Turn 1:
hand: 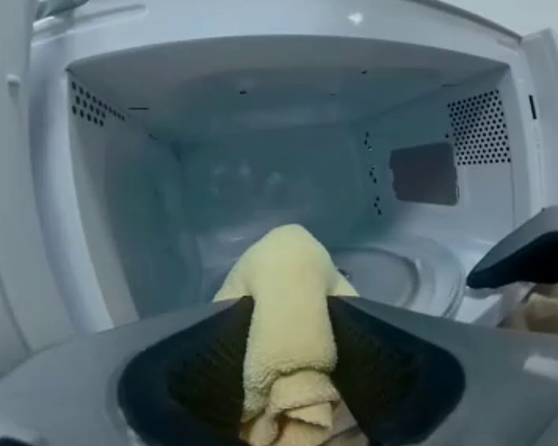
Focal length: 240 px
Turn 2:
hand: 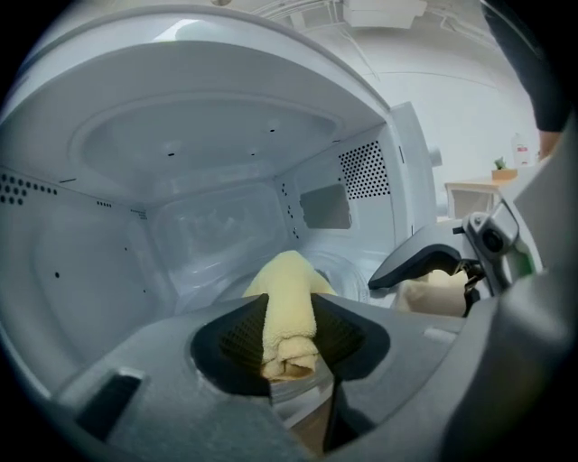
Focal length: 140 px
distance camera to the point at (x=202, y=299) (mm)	180
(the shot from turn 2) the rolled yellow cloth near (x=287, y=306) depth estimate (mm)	82
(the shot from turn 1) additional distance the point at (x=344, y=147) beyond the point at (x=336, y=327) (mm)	265
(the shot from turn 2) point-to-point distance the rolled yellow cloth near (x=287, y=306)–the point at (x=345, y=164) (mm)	177
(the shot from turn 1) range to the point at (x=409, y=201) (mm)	280
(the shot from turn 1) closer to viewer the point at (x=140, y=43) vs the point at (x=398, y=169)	point at (x=140, y=43)
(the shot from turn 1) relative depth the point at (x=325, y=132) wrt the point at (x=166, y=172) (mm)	103
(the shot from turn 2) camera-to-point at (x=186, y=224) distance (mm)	216
